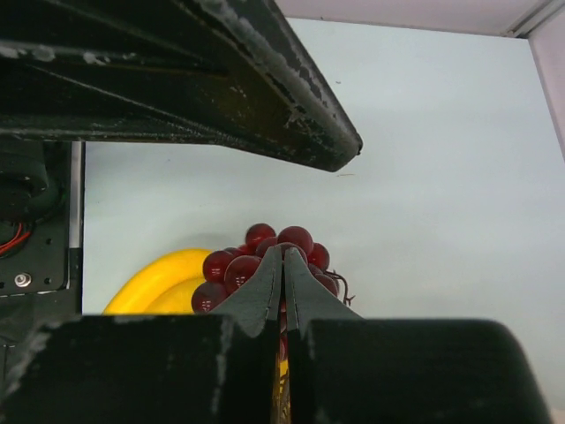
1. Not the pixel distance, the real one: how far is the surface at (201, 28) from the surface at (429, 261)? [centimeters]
About 45.7 cm
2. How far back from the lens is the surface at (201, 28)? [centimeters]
About 5.3 cm
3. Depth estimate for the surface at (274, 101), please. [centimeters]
About 6.6 cm
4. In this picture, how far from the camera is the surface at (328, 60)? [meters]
About 0.497 m
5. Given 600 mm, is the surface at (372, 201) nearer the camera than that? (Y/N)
Y
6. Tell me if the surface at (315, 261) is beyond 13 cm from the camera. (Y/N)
Y
